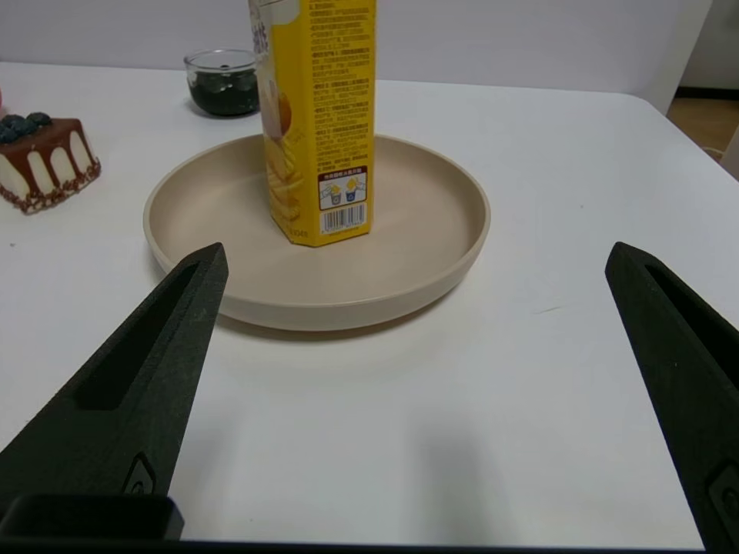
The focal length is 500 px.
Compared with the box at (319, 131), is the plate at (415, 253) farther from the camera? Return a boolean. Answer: True
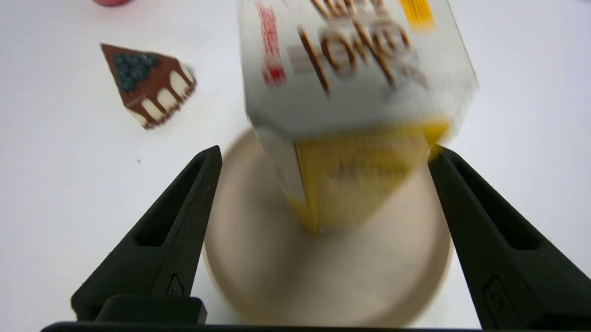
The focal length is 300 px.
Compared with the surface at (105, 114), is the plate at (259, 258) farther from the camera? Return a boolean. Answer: False
